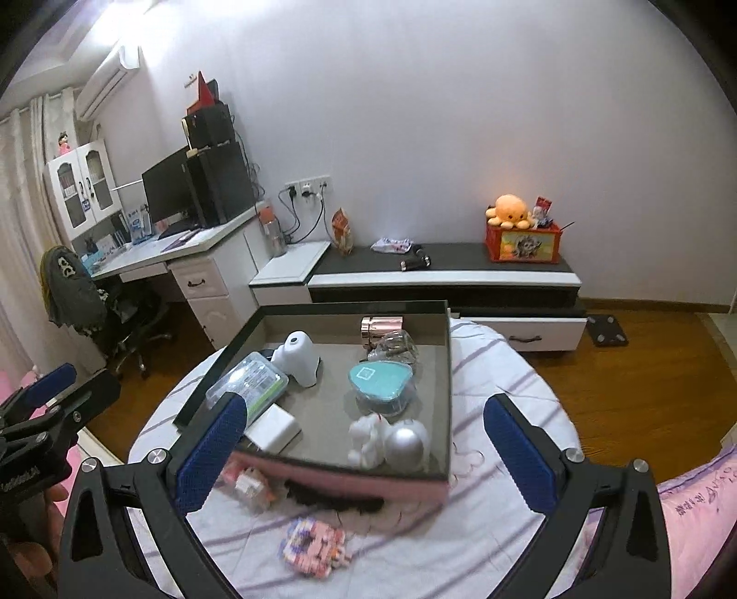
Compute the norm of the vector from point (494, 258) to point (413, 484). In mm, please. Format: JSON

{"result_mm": 1149}

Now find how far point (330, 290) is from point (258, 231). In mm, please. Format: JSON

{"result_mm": 513}

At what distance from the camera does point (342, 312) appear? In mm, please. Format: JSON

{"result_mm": 396}

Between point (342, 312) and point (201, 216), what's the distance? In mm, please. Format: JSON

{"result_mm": 1137}

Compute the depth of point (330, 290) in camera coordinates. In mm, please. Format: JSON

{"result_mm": 1214}

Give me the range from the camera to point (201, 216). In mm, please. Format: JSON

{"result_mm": 1126}

